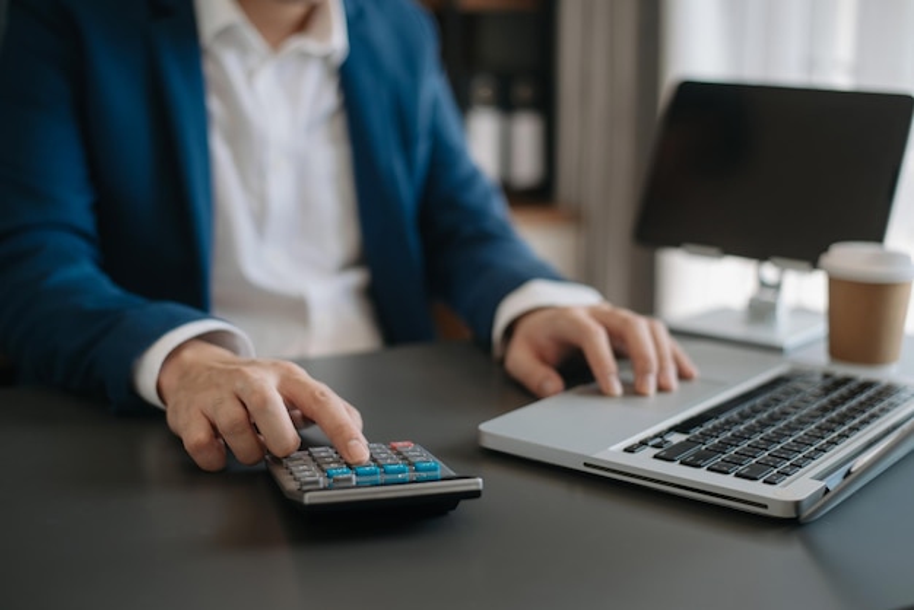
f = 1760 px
How big is the coffee cup lid along its longest side? Answer in a sentence.

It comes to about 8 cm.

How far is the coffee cup lid from where the picture was taken? Tell me briefly.

About 150 cm from the camera.

Estimate depth: the monitor stand. Tell me briefly.

Close to 166 cm.

